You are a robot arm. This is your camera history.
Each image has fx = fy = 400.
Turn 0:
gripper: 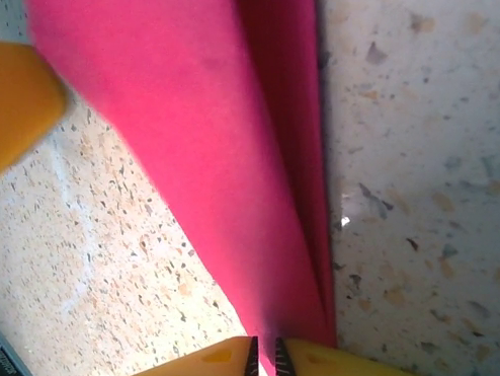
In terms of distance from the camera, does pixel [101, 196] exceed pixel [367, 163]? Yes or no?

yes

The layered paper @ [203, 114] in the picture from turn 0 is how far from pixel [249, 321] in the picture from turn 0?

approx. 0.050 m

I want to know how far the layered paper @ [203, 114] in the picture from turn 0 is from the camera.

approx. 0.082 m

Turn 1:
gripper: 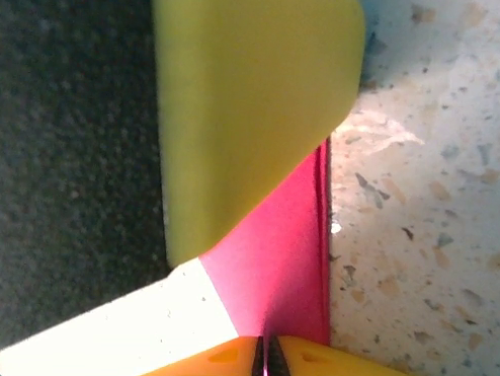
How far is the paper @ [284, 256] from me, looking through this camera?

approx. 0.080 m

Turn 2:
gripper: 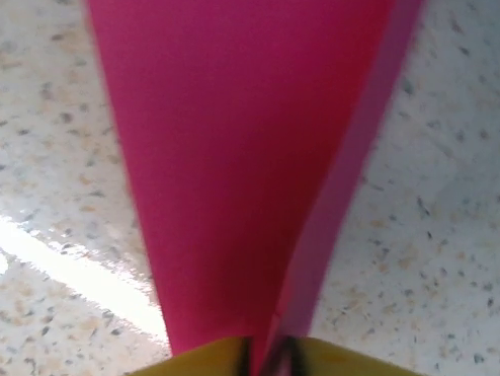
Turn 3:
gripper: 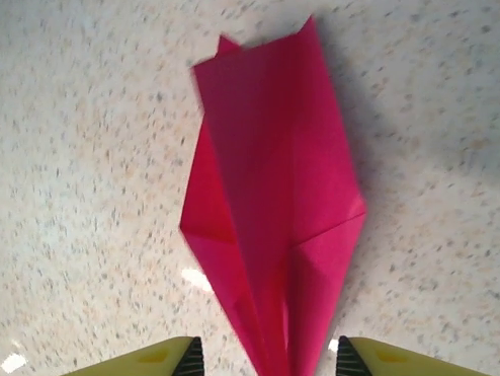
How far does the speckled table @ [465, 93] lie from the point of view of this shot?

approx. 0.161 m

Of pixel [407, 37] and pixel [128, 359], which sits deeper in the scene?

pixel [407, 37]

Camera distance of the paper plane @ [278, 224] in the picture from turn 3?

approx. 0.179 m

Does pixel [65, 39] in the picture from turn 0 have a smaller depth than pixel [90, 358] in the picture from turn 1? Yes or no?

yes

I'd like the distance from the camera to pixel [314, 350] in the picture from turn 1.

approx. 0.077 m

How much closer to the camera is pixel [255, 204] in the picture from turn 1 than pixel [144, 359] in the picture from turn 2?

0.072 m

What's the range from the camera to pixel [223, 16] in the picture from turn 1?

approx. 0.032 m

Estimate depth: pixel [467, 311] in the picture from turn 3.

approx. 0.163 m

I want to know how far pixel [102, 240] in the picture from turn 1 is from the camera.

approx. 0.034 m

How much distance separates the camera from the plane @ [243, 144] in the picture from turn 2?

approx. 0.100 m

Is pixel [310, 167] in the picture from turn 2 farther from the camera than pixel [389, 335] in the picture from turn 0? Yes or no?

yes

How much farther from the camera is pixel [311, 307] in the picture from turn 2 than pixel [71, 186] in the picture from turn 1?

0.084 m

